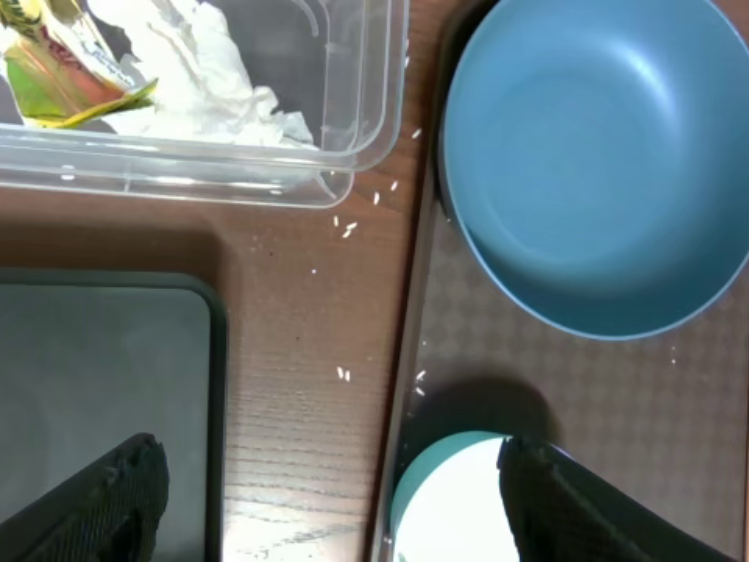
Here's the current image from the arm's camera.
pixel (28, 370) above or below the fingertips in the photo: above
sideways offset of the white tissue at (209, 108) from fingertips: left: 0.052 m
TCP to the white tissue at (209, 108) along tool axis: 0.162 m
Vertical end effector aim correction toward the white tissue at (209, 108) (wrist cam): up
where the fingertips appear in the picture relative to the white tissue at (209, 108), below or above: below
